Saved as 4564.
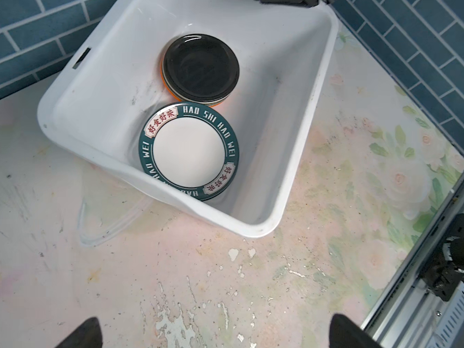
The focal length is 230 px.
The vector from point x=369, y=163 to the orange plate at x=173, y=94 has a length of 456 millimeters.
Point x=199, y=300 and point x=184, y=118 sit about 300 millimeters from each other.
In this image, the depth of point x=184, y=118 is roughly 436 millimeters.
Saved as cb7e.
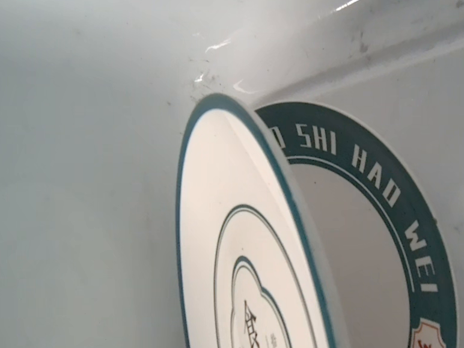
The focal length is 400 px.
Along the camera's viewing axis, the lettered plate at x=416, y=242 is 155 millimeters out.
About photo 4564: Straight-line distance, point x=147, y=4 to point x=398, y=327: 691 millimeters.
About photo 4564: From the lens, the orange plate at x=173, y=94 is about 446 millimeters away.
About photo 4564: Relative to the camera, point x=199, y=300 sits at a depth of 367 millimeters.
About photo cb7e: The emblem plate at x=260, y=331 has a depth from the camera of 152 millimeters.
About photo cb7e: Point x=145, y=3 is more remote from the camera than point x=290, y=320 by 70 millimeters.
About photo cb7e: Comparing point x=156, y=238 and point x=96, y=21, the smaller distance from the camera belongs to point x=96, y=21.
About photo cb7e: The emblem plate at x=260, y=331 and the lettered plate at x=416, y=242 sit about 72 millimeters from each other.
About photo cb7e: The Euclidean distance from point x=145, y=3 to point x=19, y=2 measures 47 millimeters.
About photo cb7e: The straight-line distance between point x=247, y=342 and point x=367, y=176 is 83 millimeters.
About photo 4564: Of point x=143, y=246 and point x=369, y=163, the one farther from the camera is point x=369, y=163.
